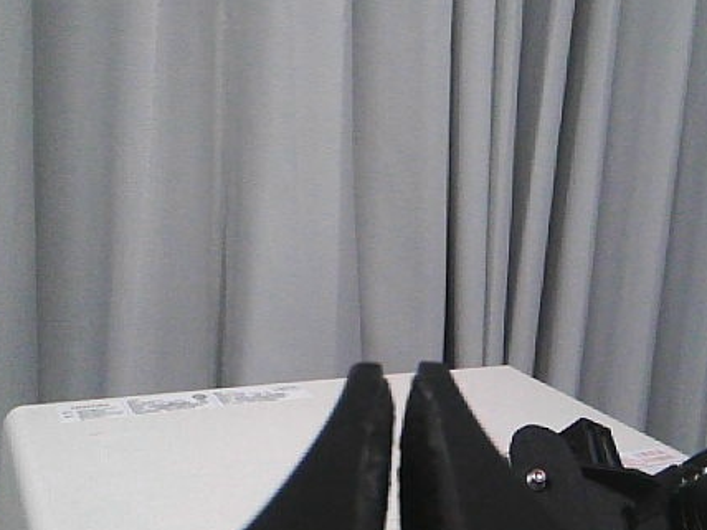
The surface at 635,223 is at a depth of 93.0 cm.
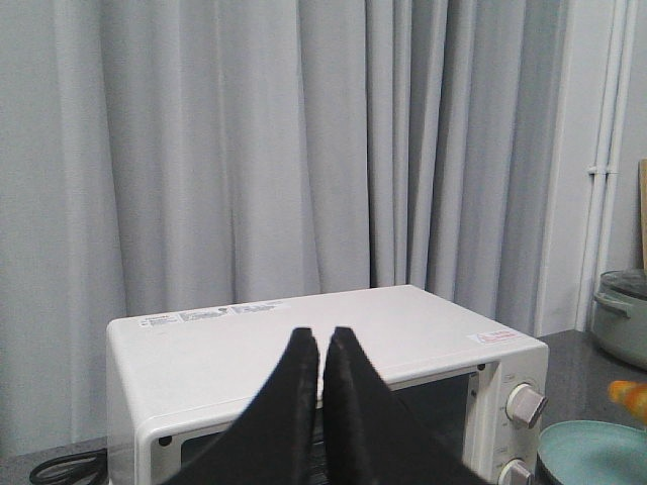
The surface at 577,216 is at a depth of 105.4 cm.
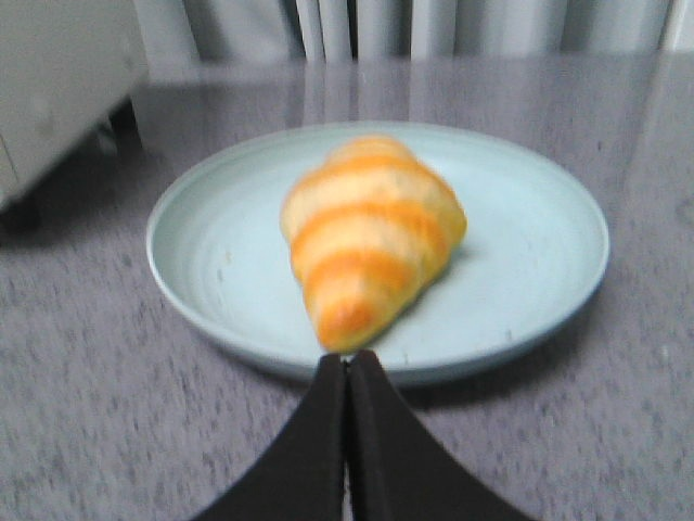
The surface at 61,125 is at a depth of 28.8 cm.
